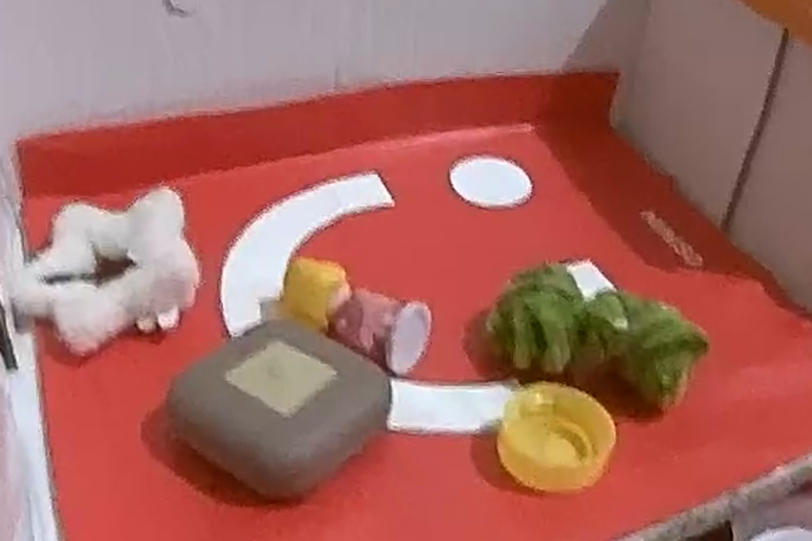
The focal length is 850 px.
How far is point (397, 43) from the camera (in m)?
0.32
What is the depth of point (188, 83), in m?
0.30
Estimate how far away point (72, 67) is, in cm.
27.2
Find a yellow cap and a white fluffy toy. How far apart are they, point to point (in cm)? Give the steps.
Yellow cap: pixel (555, 436), depth ≈ 22.7 cm
White fluffy toy: pixel (64, 292), depth ≈ 24.0 cm
Gap in the image plane ≈ 15.1 cm
Depth gap = 24.0 − 22.7 = 1.3 cm
Distance = √(gap in the image plane² + depth gap²) = √(15.1² + 1.3²) = 15.2 cm
